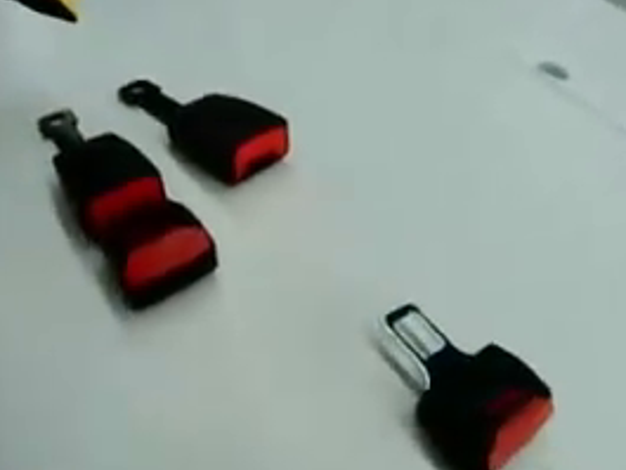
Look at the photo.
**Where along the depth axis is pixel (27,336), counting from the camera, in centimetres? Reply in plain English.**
Pixel (27,336) lies at roughly 22.3 centimetres from the camera.

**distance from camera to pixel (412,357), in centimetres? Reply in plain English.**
Pixel (412,357) sits 23.2 centimetres from the camera.

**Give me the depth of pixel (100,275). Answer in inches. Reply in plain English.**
The camera sees pixel (100,275) at a depth of 10.1 inches.

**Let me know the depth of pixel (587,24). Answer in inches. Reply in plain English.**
In this image, the depth of pixel (587,24) is roughly 26.4 inches.

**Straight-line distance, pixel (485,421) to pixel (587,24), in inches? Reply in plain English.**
Pixel (485,421) and pixel (587,24) sit about 29.1 inches from each other.

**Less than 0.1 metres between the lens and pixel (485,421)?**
no

